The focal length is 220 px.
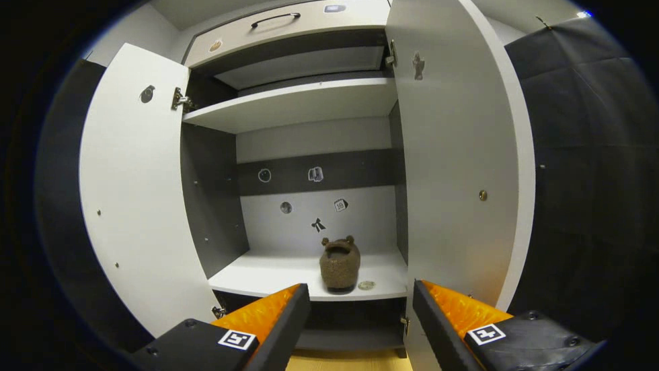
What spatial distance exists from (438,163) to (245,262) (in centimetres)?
59.7

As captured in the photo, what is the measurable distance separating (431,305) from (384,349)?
445mm

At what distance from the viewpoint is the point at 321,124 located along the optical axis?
64.9 centimetres

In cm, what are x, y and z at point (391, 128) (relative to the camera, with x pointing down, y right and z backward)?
(-18.5, 17.5, -57.7)

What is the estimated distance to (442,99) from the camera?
6.61 inches

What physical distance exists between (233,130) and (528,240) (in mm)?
714

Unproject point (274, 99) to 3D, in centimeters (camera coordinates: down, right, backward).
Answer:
(-19.5, -11.6, -39.2)

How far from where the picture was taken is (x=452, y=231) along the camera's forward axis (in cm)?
17.5

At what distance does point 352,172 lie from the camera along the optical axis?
25.54 inches

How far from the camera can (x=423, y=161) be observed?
0.825 ft

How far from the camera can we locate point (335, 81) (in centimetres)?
35.8

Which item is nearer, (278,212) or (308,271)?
(308,271)

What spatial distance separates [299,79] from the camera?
0.60m

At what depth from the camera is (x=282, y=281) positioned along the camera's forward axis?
45.5cm

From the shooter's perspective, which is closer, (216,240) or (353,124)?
(216,240)

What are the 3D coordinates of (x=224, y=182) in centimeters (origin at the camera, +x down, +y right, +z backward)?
(-1.3, -32.1, -60.4)

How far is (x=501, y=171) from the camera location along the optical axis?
0.10 m

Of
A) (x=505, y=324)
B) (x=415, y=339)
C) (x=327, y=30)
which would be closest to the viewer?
(x=505, y=324)

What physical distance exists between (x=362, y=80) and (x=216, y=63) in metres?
0.36

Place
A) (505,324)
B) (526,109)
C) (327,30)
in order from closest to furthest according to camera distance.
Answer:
(505,324)
(526,109)
(327,30)

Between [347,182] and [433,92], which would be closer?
[433,92]

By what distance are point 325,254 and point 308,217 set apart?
217 millimetres

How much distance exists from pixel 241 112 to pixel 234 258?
471mm
